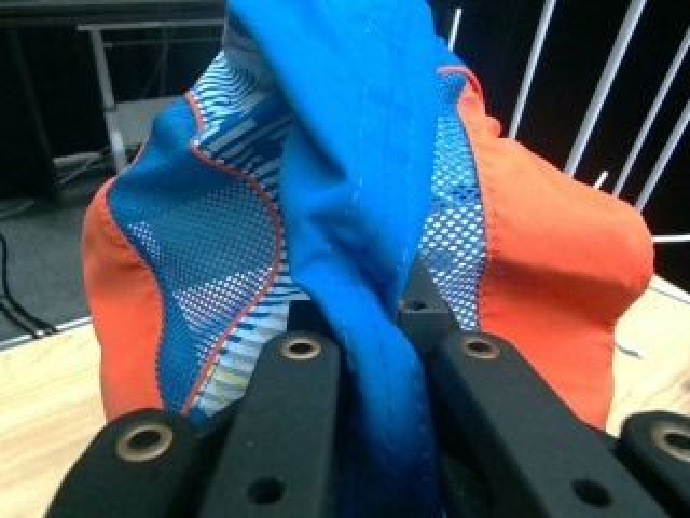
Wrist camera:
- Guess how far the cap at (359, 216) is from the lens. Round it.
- 9 cm, roughly.
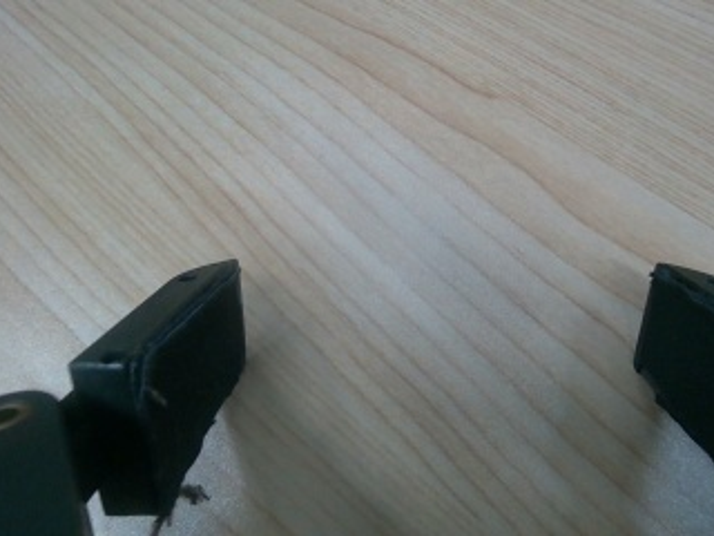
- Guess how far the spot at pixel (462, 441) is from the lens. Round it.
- 9 cm, roughly.
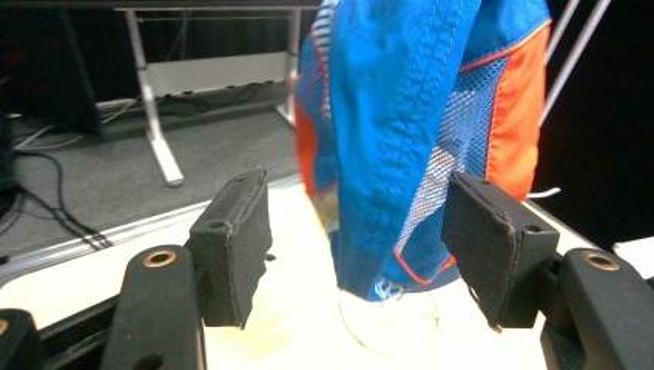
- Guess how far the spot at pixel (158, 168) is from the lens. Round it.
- 152 cm, roughly.
